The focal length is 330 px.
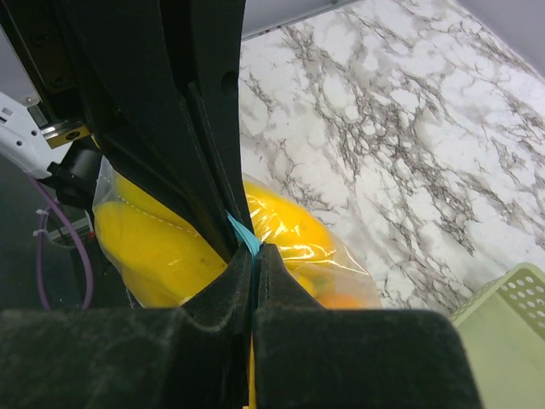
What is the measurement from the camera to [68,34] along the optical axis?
0.089 meters

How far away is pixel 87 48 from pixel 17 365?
0.078 metres

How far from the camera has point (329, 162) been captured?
0.552 meters

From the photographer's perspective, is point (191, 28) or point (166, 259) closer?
point (191, 28)

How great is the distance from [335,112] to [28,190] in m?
0.530

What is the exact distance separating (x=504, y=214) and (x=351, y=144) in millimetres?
260

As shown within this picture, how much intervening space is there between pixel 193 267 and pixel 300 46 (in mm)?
608

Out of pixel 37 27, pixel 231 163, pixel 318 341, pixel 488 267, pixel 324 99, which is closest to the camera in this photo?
pixel 318 341

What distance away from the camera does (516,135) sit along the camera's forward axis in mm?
566

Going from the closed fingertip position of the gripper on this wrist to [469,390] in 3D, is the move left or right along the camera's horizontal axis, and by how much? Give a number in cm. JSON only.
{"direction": "right", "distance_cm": 2.3}

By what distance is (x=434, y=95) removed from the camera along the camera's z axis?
0.603 metres

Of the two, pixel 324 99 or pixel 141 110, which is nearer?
pixel 141 110

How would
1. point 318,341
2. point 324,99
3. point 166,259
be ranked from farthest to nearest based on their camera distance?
point 324,99
point 166,259
point 318,341

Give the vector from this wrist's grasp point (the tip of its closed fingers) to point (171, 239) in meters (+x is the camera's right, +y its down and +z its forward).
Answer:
(-0.049, -0.003, 0.026)

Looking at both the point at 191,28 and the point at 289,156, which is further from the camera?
the point at 289,156

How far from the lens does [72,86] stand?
0.116 metres

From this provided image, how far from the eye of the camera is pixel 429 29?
2.195ft

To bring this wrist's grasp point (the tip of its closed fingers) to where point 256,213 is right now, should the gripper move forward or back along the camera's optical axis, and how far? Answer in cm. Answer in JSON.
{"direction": "forward", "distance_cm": 2.3}

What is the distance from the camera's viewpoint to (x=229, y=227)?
14.3 cm

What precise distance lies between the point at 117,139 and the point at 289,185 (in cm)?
40.9

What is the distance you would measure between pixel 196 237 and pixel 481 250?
469 mm

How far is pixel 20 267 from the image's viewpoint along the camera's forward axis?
0.490 meters

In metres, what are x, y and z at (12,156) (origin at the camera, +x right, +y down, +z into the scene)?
(-0.287, -0.055, 0.360)

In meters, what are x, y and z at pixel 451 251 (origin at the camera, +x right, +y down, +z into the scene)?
(0.260, 0.066, 0.488)

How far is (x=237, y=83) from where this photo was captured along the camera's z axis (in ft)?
0.396

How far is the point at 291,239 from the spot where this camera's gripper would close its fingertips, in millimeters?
25

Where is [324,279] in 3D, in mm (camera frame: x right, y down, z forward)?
(24, 36, 165)
